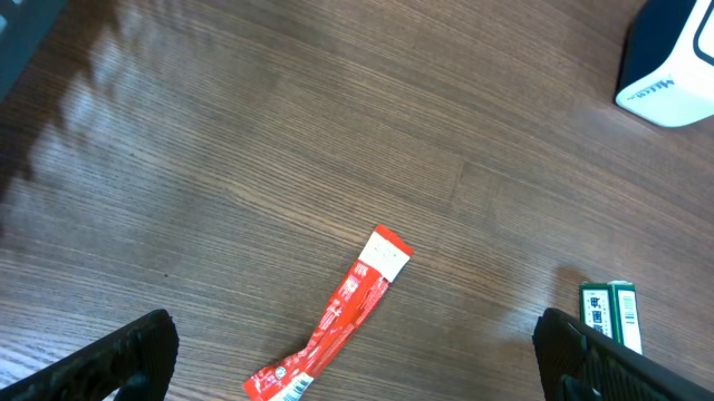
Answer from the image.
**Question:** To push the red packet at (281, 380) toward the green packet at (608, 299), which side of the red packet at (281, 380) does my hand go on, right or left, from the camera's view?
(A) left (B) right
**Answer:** A

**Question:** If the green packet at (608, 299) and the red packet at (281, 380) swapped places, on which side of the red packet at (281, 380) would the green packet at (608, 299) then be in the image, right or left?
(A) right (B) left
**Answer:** B

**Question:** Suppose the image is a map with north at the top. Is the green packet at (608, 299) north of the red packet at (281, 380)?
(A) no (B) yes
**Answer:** B

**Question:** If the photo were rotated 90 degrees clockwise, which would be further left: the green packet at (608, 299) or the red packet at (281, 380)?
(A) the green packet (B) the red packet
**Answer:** B

